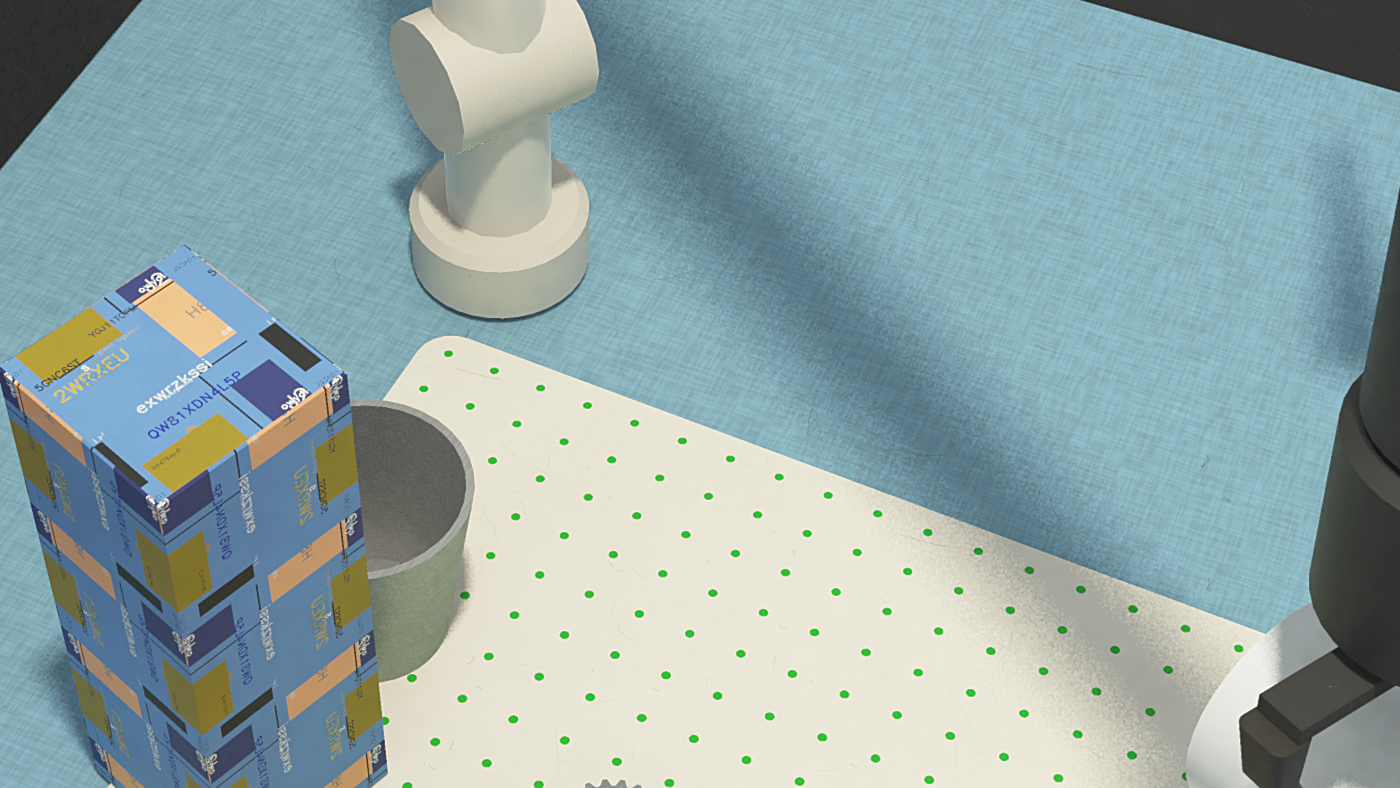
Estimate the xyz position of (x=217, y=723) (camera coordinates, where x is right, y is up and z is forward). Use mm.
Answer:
(-150, -103, 859)

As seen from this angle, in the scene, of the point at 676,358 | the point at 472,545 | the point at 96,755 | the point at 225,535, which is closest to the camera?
the point at 225,535

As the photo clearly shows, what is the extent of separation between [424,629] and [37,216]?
0.951 ft

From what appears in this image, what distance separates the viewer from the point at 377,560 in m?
1.022

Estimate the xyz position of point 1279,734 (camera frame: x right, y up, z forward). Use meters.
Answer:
(0.139, -0.081, 0.659)

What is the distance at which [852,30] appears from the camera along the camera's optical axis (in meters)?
1.231

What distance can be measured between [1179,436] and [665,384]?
203 mm

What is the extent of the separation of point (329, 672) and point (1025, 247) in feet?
1.279

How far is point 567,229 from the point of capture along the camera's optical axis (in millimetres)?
1097

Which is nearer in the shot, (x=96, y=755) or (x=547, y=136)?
(x=96, y=755)

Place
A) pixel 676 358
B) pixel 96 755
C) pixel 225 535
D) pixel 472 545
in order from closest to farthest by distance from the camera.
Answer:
pixel 225 535, pixel 96 755, pixel 472 545, pixel 676 358

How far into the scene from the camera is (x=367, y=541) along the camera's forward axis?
101.6 centimetres

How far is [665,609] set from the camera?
1.016 m

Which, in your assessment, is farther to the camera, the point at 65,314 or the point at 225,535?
the point at 65,314

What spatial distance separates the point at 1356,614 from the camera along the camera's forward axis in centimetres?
65.3

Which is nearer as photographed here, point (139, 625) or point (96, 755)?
point (139, 625)

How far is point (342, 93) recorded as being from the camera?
1195 millimetres

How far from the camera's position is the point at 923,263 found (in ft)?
3.736

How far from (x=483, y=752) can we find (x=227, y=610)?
172 mm

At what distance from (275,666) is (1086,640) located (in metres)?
0.312

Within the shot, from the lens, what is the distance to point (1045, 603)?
102.3 cm

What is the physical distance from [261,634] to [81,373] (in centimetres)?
10.4

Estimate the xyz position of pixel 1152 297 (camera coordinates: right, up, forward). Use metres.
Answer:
(0.186, 0.040, 1.130)
